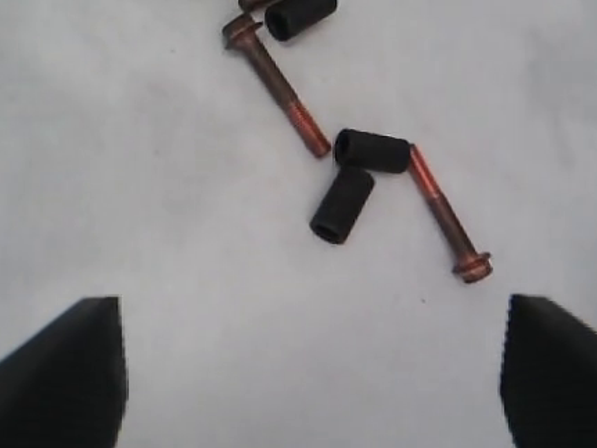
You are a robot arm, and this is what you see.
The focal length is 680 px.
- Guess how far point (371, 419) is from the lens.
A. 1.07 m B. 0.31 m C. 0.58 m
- B
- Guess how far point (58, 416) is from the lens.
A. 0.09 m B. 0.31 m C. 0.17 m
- A
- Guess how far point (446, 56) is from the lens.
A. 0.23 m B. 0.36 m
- B
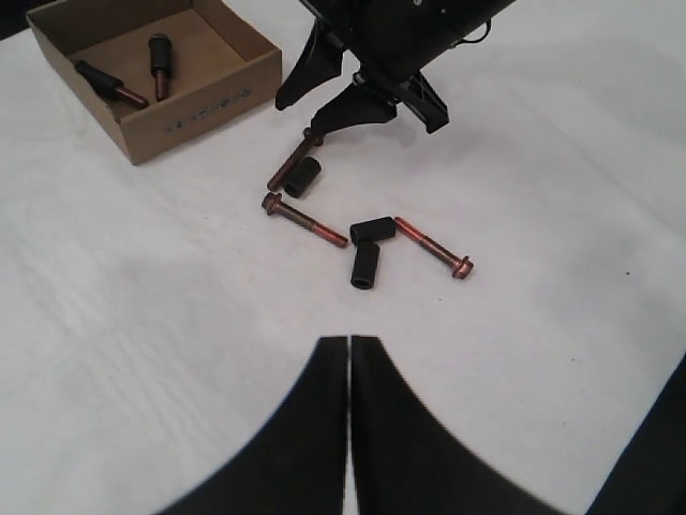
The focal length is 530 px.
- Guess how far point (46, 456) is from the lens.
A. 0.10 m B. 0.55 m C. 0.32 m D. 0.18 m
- C
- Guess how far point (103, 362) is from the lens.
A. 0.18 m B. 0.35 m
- B
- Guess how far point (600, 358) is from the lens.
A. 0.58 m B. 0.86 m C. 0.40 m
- C
